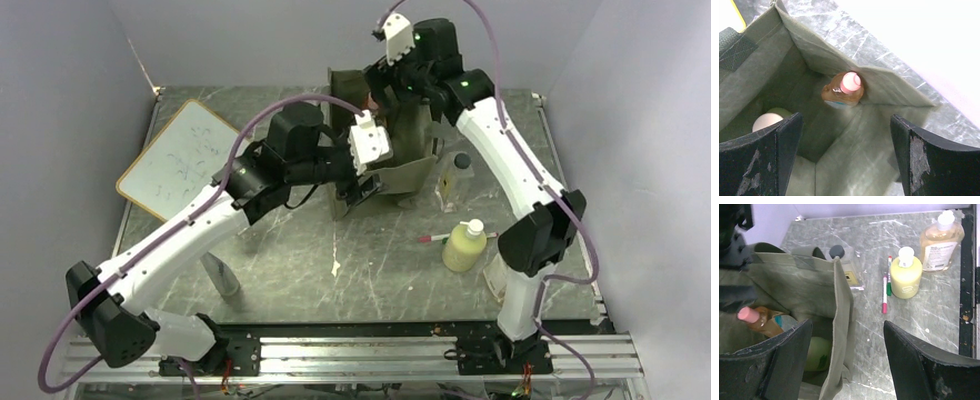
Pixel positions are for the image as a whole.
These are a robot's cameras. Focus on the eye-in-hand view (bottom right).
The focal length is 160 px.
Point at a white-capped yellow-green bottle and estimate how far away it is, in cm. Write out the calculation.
Position in the image: (905, 275)
Edges: (890, 272), (922, 272)
Apparent span = 922 − 890 = 32 px
Physical span ≈ 7.2 cm
Distance from the camera = focal length × physical span ÷ apparent span = 160 × 7.2 ÷ 32 = 36.0 cm
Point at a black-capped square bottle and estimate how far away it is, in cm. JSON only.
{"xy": [846, 265], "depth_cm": 39.6}
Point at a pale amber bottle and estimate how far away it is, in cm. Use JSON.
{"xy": [941, 240], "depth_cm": 35.4}
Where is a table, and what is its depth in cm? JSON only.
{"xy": [923, 326], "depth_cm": 42.6}
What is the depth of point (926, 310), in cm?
44.0
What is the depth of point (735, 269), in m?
0.183
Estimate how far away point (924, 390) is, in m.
0.072
